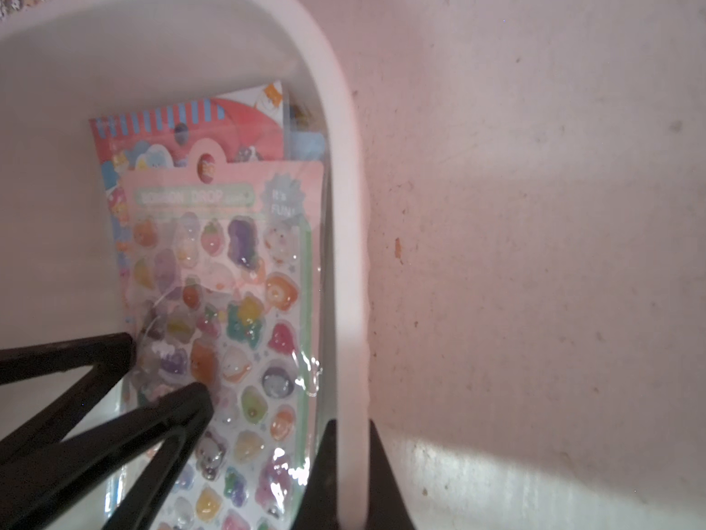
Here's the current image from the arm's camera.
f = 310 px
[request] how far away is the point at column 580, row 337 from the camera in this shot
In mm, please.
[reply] 105 mm
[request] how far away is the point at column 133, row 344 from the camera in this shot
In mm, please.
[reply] 136 mm
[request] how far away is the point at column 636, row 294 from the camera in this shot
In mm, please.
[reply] 100 mm
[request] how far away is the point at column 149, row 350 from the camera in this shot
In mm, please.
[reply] 134 mm
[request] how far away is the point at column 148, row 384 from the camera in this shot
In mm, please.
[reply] 137 mm
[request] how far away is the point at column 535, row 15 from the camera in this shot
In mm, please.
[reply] 106 mm
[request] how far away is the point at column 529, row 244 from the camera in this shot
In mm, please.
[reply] 108 mm
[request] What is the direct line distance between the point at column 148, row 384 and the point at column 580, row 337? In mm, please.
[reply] 175 mm
